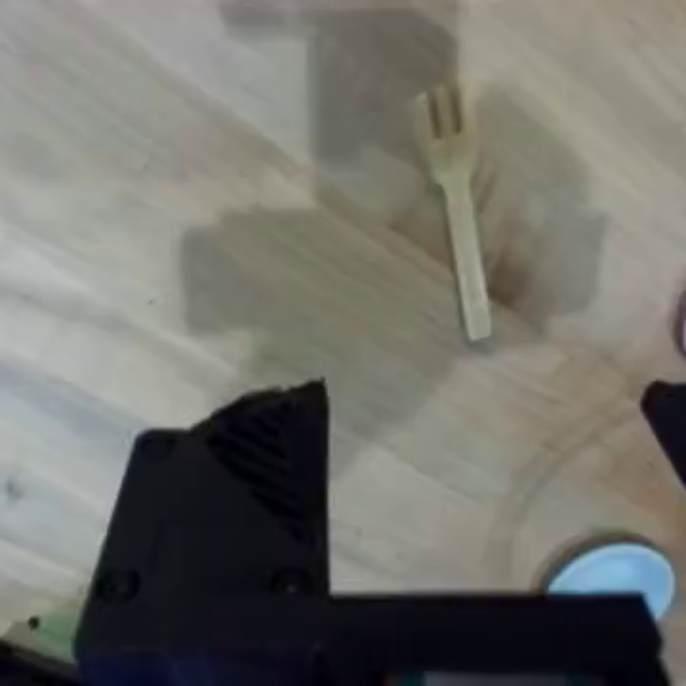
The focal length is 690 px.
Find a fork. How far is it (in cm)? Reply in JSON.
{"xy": [439, 111], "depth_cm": 28.4}
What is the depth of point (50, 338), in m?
0.30
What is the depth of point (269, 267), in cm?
30.2
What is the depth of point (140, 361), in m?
0.31
